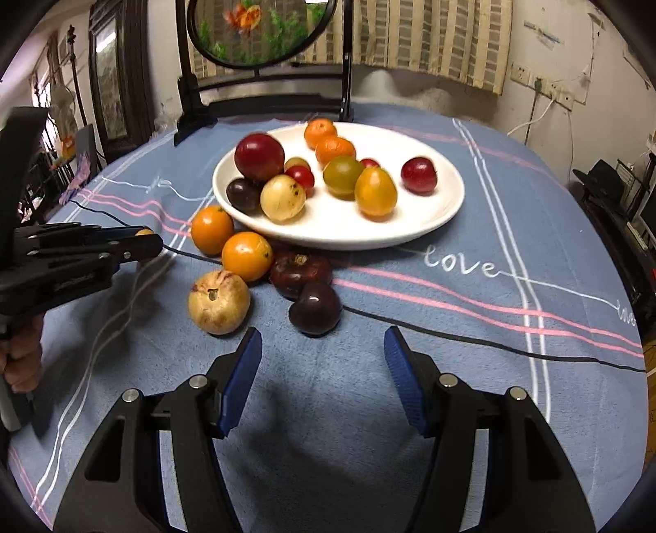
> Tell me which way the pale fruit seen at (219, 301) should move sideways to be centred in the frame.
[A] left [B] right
[B]
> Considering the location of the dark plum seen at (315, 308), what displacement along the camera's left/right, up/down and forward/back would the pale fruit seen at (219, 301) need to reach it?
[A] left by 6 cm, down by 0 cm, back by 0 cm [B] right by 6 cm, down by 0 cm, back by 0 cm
[B]
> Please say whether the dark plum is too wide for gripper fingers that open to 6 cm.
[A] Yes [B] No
[B]
